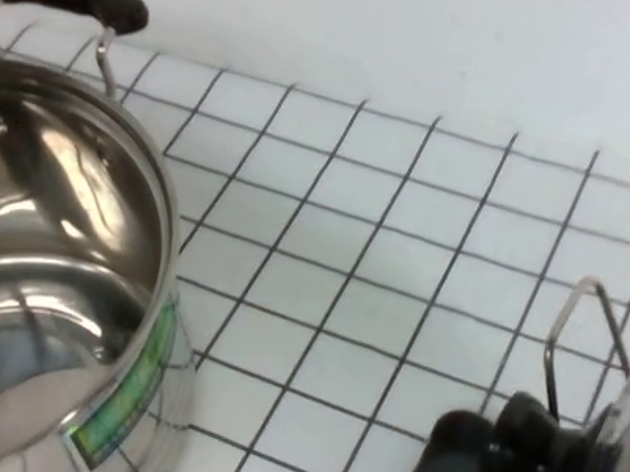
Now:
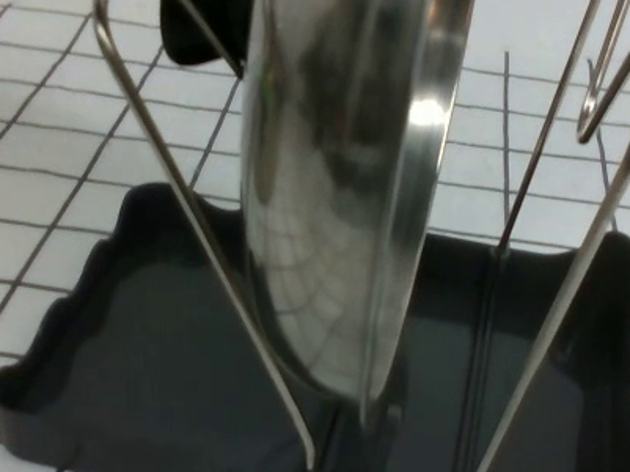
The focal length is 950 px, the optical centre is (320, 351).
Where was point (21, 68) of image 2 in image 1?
[364, 198]
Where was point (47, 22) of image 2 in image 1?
[394, 134]
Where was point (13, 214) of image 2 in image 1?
[342, 400]
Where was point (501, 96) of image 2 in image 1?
out of view
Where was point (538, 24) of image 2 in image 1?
out of view
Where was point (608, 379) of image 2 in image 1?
out of view
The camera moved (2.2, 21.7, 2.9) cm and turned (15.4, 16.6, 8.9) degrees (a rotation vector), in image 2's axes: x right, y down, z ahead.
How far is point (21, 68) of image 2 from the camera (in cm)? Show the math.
Match in image 1: (364, 198)
Lens distortion: small
With the camera's turn undone = (364, 198) rotated by (-15.4, -16.6, -8.9) degrees = (79, 472)
Parallax in y = 472 − 68 = 404 px
Pixels from centre = 472 − 351 = 121 px
Depth = (focal length × move down − pixels from centre × move ahead) ÷ parallax = (950 × 21.7 − 121 × 2.9) ÷ 404 = (20615 − 350.9) ÷ 404 = 20264.1 ÷ 404 = 50.2 cm
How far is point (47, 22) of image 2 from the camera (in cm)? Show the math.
Match in image 1: (394, 134)
Lens distortion: small
With the camera's turn undone = (394, 134) rotated by (-15.4, -16.6, -8.9) degrees = (102, 405)
Parallax in y = 405 − 22 = 383 px
Pixels from centre = 405 − 351 = 54 px
Depth = (focal length × move down − pixels from centre × move ahead) ÷ parallax = (950 × 21.7 − 54 × 2.9) ÷ 383 = (20615 − 156.6) ÷ 383 = 20458.4 ÷ 383 = 53.4 cm
